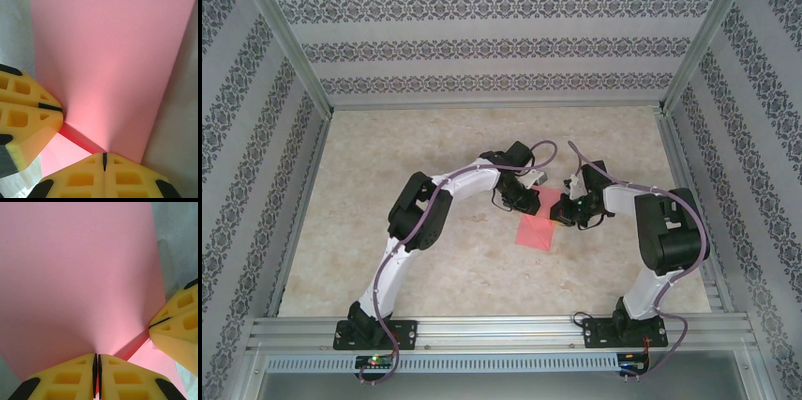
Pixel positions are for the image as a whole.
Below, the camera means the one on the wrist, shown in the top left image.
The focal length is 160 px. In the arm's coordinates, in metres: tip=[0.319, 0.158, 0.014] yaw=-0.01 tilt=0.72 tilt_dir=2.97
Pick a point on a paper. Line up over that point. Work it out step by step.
Paper: at (112, 70)
Going straight down, the gripper lands at: (110, 158)
Gap right in the picture ~ 0.001 m
Gap up in the picture ~ 0.053 m
Picture right, in the arm's axes = (cos(yaw), sin(yaw)) = (cos(-0.01), sin(-0.01)) = (1.000, -0.010)
Picture up, in the arm's axes = (-sin(yaw), cos(yaw)) = (0.010, 1.000)
Move = gap right * picture right + gap up * picture up = 0.001 * (1.000, -0.010) + 0.053 * (0.010, 1.000) = (0.002, 0.053) m
New position = tip + move = (0.319, 0.158) + (0.002, 0.053) = (0.321, 0.211) m
Length of the move = sqrt(0.002**2 + 0.053**2) = 0.053 m
Lined up already (within 0.02 m)? 0.053 >= 0.02, so no
